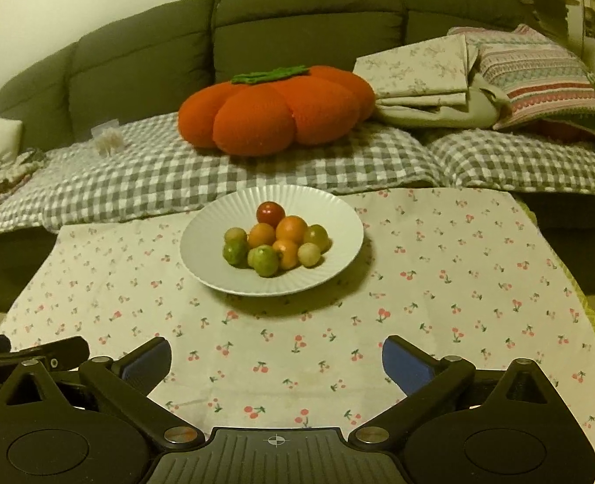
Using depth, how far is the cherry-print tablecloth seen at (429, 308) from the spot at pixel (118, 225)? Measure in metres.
Approximately 0.506m.
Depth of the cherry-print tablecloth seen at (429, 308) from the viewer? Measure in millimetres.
It's roughly 311mm from the lens.
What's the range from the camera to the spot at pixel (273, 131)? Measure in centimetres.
That's 46.8cm.
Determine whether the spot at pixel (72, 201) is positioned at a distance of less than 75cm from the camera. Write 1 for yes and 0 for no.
1
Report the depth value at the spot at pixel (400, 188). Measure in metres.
Maybe 0.464m.
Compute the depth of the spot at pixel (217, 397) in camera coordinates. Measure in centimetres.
25.6cm from the camera.
